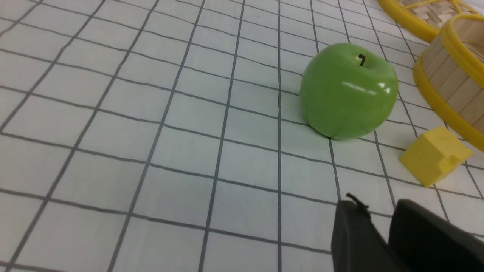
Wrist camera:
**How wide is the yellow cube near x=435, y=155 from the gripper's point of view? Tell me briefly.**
Something like 0.048 m.

